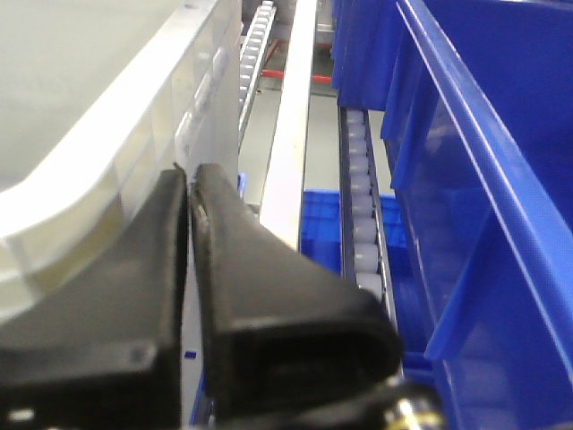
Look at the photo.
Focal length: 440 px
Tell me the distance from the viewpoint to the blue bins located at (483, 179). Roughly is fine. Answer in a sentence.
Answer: Seen from the camera, the blue bins located at (483, 179) lie at a depth of 195 mm.
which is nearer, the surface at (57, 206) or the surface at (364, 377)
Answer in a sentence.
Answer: In this photo, of the surface at (57, 206) and the surface at (364, 377), the one closer to the camera is the surface at (364, 377).
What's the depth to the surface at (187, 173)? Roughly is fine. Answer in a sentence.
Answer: By my estimate, the surface at (187, 173) is 236 mm from the camera.
